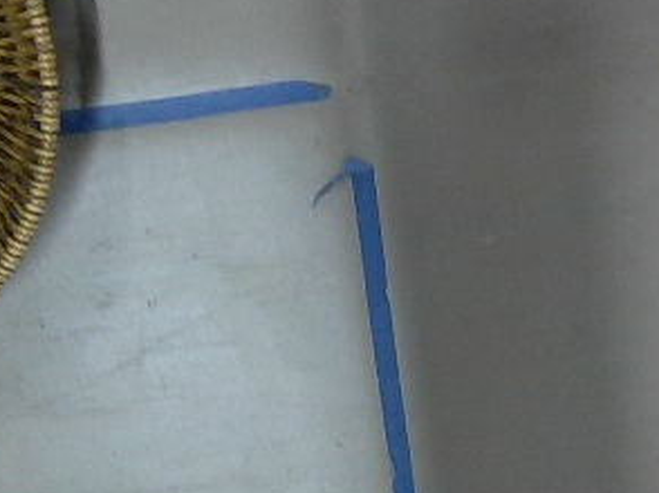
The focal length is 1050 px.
How far away from the viewer does pixel (588, 473) sit? No need to be exact.
19 inches

distance from pixel (438, 339) to pixel (41, 391)? No need to be exact.
7 inches

Depth of pixel (561, 341) from the viewer? No need to be exact.
18 inches

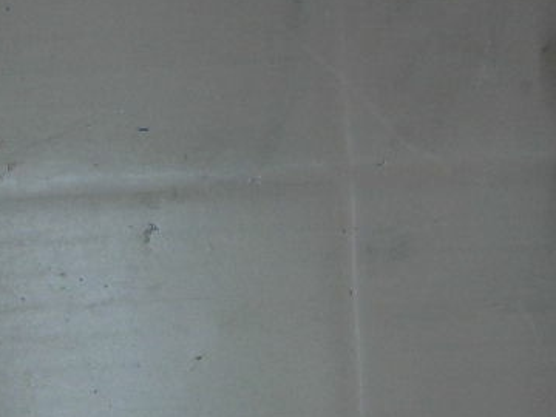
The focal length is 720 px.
How far away from the viewer does pixel (281, 315) sit? No need to be exact.
17 inches

distance from pixel (422, 10) to pixel (90, 281)? No need to be exact.
10 inches

Depth of pixel (158, 156) from the viewer? No need to be exact.
17 inches

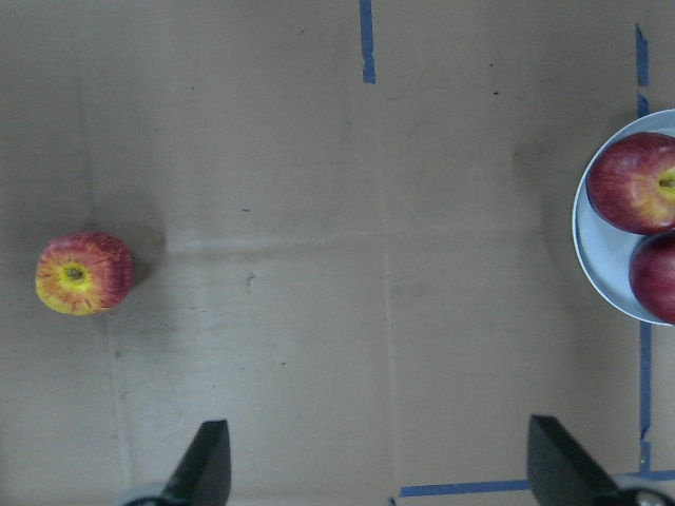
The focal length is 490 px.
How far away from the viewer does pixel (184, 375) sit? No need to be exact.
17 inches

distance from pixel (76, 409) to pixel (184, 375)? No need to be exact.
4 inches

Depth of pixel (47, 54) from the viewer? No need to be exact.
16 inches

